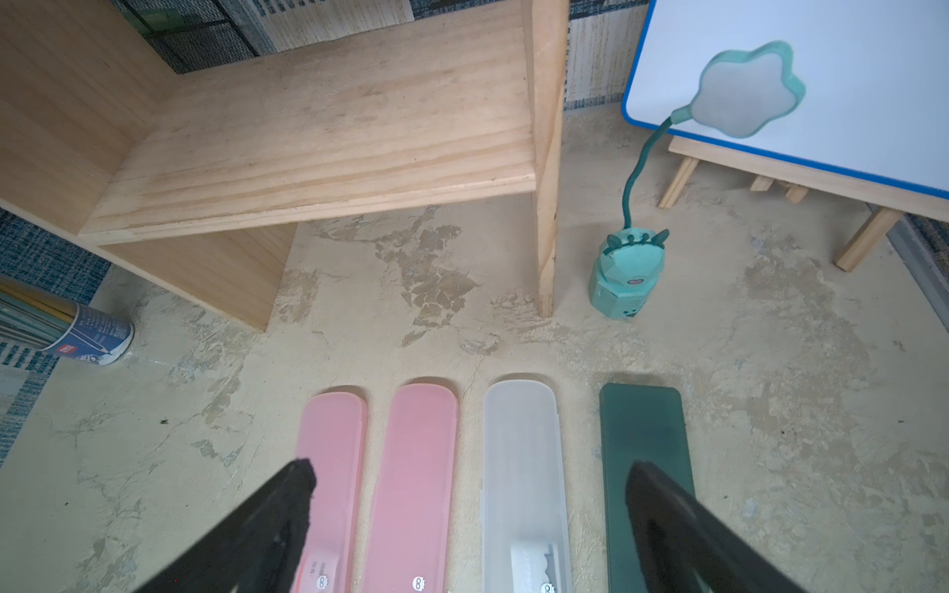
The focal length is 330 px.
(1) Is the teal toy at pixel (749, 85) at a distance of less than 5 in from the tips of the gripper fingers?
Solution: no
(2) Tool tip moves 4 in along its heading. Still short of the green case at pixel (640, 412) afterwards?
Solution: yes
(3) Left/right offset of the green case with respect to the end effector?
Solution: right by 6.4 in
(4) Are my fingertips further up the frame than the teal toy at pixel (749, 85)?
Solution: no
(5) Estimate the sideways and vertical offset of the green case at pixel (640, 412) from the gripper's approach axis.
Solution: right by 6.4 in, down by 5.8 in
